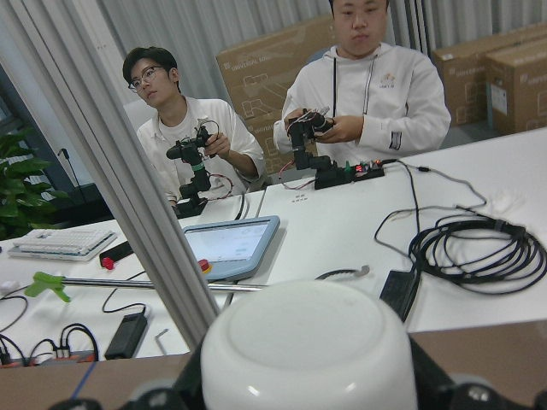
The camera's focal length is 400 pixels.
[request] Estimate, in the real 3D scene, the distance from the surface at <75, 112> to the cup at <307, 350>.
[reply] Around 15.3 in.
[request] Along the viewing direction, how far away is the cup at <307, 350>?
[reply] Around 4.6 in.
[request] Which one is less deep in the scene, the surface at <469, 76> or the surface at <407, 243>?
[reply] The surface at <407, 243>.
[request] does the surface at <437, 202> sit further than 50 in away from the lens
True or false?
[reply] False.
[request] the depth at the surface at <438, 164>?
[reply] Around 41.7 in.
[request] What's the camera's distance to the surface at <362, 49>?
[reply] Around 51.4 in.
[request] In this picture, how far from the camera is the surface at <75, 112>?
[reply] Around 16.1 in.
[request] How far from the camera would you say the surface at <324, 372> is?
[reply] Around 4.4 in.
